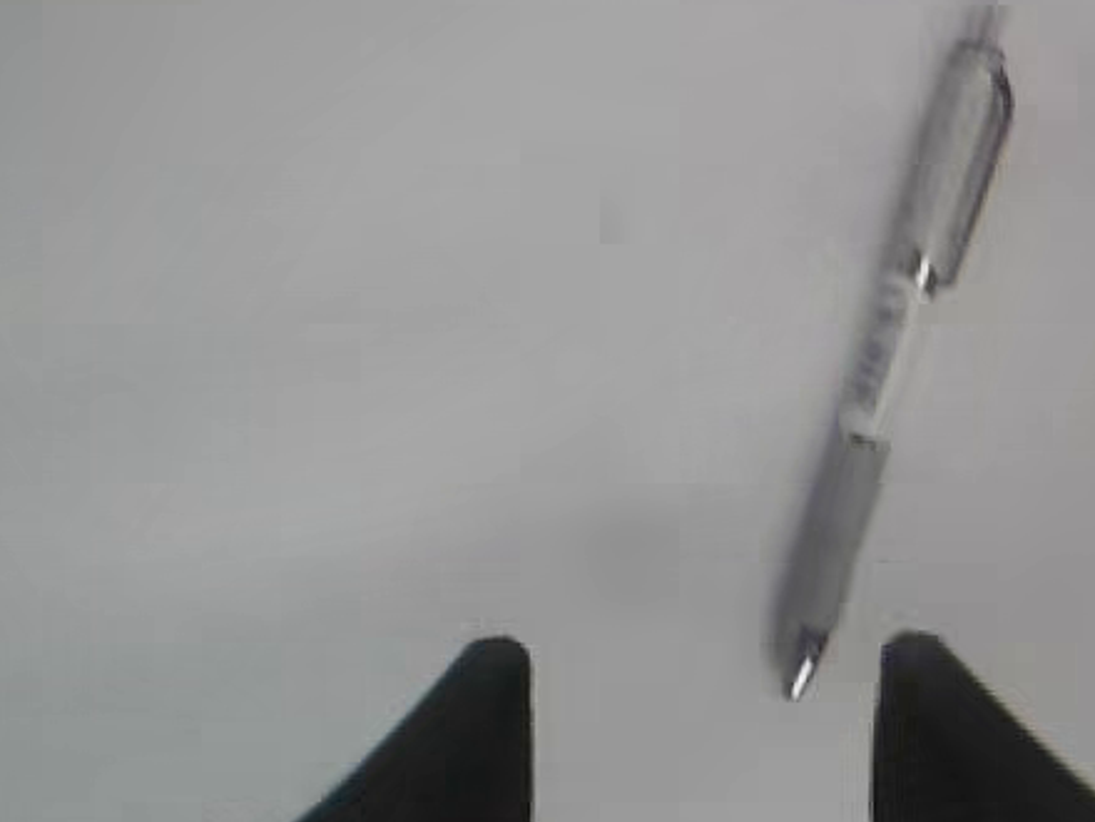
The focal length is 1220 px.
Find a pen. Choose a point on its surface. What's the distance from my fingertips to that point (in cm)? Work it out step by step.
Where the fingertips would meet: pixel (703, 727), depth ≈ 12.0 cm
Pen: pixel (892, 344), depth ≈ 24.1 cm
Forward = object depth - fingertip depth = 24.1 - 12.0 = 12.1 cm
Right of the fingertips ≈ 3.9 cm
Down from the fingertips ≈ -4.3 cm
Distance = sqrt(forward^2 + right^2 + down^2) = sqrt(12.1^2 + 3.9^2 + (-4.3)^2) = 13.4 cm
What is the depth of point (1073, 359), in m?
0.254
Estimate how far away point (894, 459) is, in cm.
25.1
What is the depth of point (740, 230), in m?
0.247
